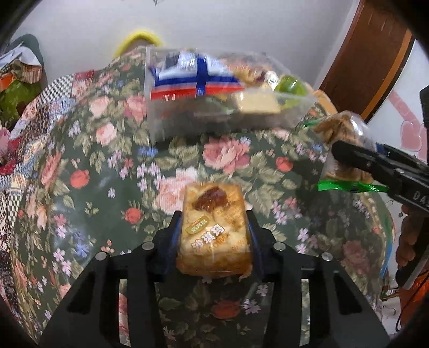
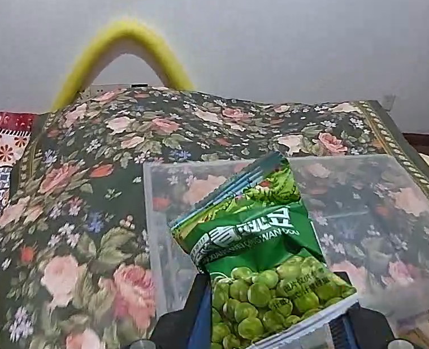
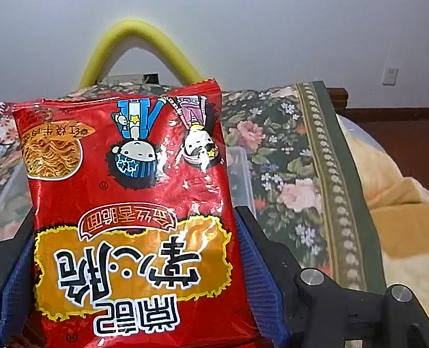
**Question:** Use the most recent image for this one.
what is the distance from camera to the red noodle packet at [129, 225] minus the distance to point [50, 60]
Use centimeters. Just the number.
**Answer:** -119.6

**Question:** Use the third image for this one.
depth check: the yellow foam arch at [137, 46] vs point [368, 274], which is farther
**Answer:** yellow foam arch at [137, 46]

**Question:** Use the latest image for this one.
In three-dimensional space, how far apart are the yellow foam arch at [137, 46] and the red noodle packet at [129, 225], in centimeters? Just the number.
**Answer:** 134.4

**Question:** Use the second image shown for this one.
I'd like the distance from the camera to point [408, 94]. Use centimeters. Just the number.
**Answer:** 158.5

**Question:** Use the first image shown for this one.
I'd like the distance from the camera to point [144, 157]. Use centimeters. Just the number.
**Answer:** 18.2

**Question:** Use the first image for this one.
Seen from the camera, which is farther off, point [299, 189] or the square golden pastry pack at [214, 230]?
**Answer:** point [299, 189]

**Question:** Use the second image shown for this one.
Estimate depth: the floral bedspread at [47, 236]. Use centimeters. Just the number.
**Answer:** 30.3

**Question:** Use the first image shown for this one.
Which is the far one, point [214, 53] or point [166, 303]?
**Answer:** point [214, 53]

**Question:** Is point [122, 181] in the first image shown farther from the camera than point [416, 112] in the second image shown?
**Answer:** no

